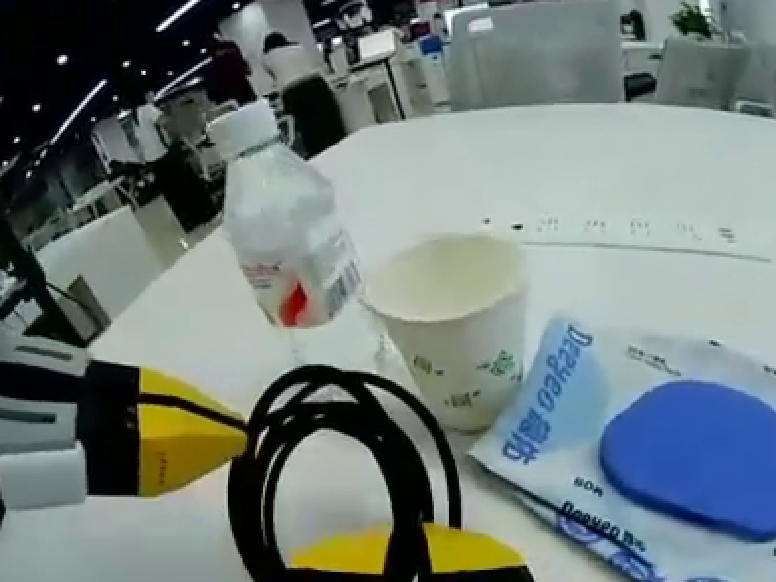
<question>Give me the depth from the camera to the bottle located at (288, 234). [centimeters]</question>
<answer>Around 21.6 centimeters.</answer>
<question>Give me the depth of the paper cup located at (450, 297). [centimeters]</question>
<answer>Around 19.5 centimeters.</answer>
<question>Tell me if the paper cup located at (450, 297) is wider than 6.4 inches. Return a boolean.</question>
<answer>False</answer>
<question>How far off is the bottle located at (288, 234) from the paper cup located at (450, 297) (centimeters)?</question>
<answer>I'd say 9.4 centimeters.</answer>
